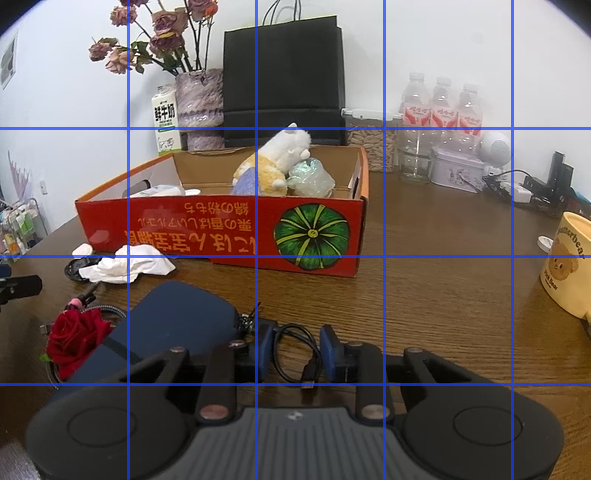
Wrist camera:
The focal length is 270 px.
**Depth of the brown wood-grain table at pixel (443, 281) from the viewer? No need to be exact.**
223 mm

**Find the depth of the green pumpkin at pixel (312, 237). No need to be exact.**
210 mm

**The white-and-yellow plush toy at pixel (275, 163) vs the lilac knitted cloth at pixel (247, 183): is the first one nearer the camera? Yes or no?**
No

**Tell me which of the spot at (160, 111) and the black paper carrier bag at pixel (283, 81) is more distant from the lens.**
The spot at (160, 111)

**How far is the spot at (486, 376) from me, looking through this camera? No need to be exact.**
139 mm

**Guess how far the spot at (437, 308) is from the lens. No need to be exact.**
194 mm

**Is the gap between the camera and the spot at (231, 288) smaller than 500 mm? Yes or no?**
Yes

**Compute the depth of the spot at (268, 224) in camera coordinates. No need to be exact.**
211 mm

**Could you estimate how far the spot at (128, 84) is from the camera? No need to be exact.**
621 mm

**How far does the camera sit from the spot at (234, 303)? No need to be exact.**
207 mm

